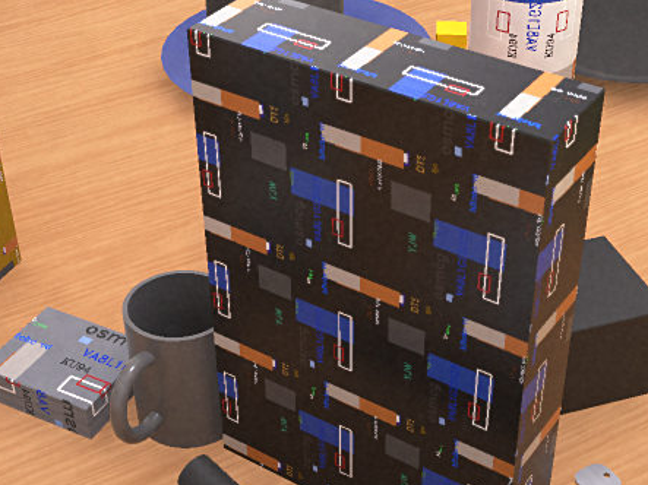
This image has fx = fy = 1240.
Seen from the camera, which is farther off, pixel (132, 411) or the box at (392, 266)?
pixel (132, 411)

When you look at this picture and think about how far things are from the camera, which would you say is nearer, pixel (517, 2) or pixel (313, 403)?
pixel (313, 403)

Depth of the mug at (168, 364) from the viewer?
28 inches

quick check: pixel (21, 154) or pixel (29, 364) closer to cam?
pixel (29, 364)

Straight-line distance, the box at (392, 266) to pixel (21, 154)?
21 inches

How far is pixel (163, 384) from where the picture was taken?
29 inches

Give me the depth of pixel (319, 472).
28 inches

